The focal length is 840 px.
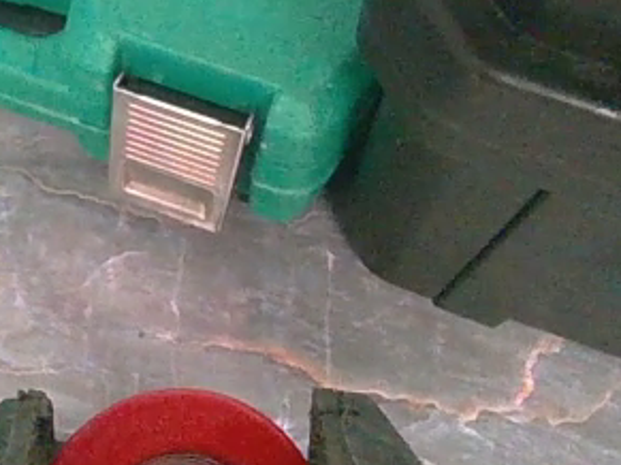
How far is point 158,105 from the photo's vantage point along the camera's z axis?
18.3cm

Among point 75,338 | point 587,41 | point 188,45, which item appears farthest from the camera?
point 75,338

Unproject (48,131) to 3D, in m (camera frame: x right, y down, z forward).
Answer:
(-0.075, -0.029, 0.230)

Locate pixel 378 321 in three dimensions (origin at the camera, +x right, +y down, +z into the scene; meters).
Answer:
(0.017, 0.023, 0.224)

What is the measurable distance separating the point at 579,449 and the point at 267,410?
0.078 meters

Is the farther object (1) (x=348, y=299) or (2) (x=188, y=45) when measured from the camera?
(1) (x=348, y=299)

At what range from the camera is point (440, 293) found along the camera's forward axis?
0.216 meters

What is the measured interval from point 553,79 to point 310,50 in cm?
7.7

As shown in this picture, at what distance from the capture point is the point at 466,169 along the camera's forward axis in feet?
0.534

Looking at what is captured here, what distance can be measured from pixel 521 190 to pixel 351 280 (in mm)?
76

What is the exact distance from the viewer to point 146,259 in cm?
22.0

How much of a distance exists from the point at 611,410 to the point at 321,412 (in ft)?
0.519

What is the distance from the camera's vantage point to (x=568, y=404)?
22.3 centimetres

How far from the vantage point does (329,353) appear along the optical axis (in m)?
0.218

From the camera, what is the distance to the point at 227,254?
0.736 ft

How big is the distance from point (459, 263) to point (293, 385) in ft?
0.170

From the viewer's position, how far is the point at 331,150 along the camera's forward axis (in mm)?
197

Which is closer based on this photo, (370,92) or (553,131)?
(553,131)

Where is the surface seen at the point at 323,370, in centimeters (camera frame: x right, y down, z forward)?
(0.3, 3.5, 21.6)

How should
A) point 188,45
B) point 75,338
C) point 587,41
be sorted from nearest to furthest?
point 587,41
point 188,45
point 75,338

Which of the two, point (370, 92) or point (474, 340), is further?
point (474, 340)

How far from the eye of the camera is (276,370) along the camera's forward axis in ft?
0.702

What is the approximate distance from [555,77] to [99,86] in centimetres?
10.7
